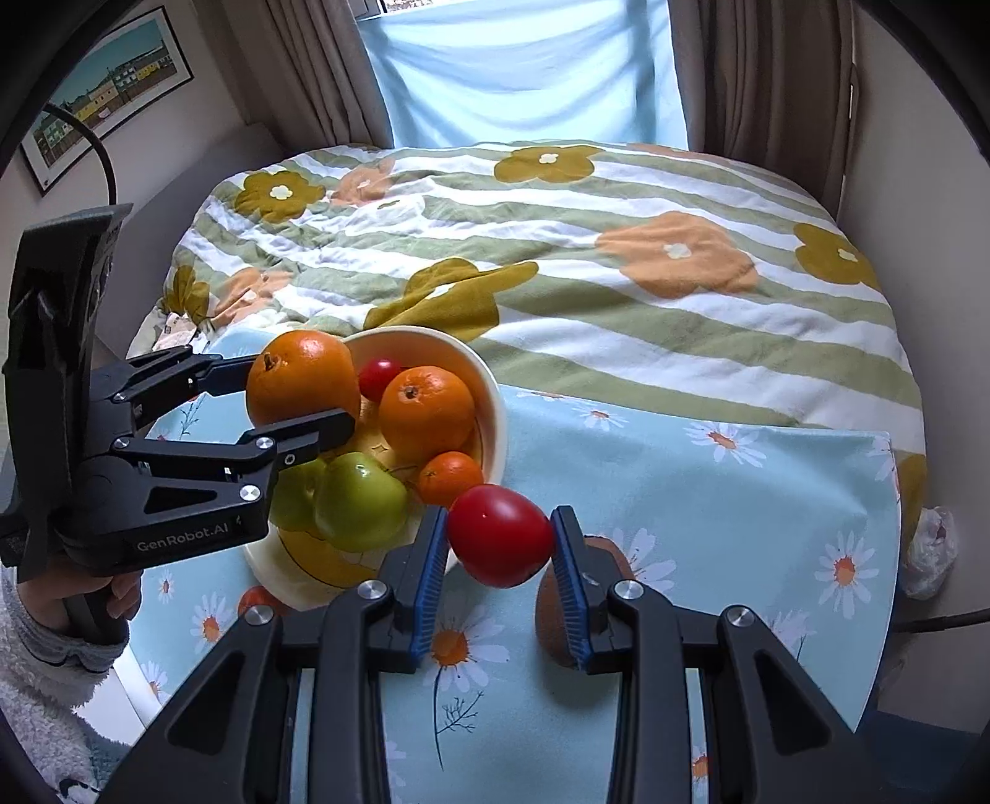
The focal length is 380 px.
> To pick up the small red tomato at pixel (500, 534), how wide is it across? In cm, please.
3.3 cm
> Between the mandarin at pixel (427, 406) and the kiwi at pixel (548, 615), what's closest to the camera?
The kiwi
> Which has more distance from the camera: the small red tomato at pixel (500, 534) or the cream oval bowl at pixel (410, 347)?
The cream oval bowl
